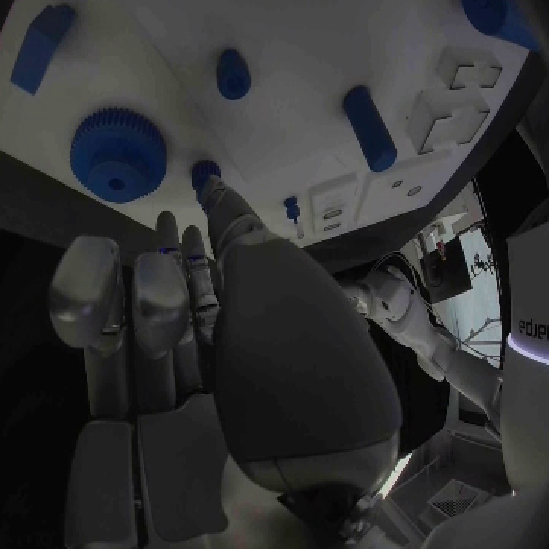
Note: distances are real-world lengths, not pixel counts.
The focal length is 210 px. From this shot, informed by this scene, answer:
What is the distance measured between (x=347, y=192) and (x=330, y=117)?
11.3 cm

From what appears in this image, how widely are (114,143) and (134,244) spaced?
6.14 inches

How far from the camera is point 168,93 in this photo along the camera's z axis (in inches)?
3.13

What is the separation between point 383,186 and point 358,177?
0.04m

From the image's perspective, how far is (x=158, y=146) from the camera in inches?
3.80

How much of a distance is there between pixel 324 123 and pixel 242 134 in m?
0.05

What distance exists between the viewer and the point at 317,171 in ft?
0.59

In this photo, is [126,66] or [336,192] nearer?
[126,66]

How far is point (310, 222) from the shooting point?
0.28 metres

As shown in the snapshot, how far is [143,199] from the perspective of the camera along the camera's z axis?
0.15 metres

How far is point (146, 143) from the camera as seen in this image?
8.9cm

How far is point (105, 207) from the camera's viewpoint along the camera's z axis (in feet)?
0.44

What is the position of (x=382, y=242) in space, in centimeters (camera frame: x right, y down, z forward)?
(28.2, -6.4, 49.7)

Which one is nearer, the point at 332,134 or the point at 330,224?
the point at 332,134

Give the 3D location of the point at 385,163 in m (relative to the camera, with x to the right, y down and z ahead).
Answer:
(0.058, -0.045, 0.092)

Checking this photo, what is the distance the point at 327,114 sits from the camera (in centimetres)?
10.6

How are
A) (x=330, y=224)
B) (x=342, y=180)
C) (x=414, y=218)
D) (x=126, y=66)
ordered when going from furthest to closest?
(x=414, y=218)
(x=330, y=224)
(x=342, y=180)
(x=126, y=66)

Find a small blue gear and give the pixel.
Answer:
[116,152]
